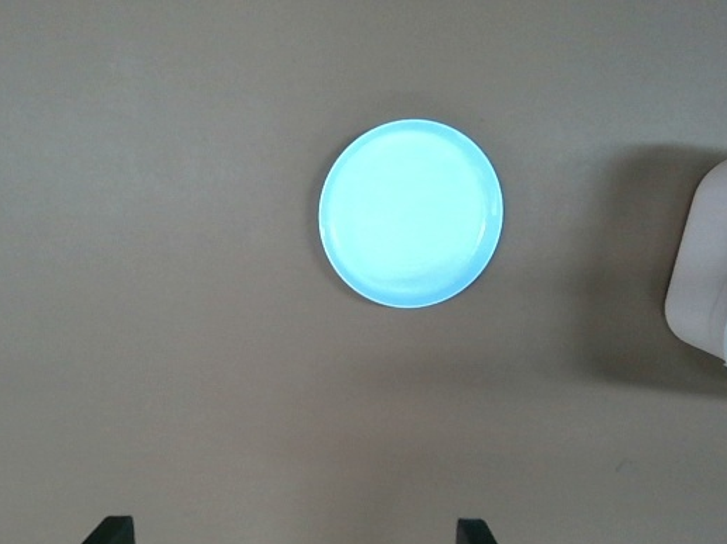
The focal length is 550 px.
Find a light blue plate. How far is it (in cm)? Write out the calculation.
Location: (411, 207)
Edges: (411, 120), (411, 307)
Span in pixels = 307 − 120 = 187 px
True span ≈ 18.6 cm
Depth = focal length × true span ÷ span in pixels = 550 × 18.6 ÷ 187 = 54.7 cm
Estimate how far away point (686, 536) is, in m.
0.656
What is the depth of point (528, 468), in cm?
63.3
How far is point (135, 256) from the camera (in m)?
0.572
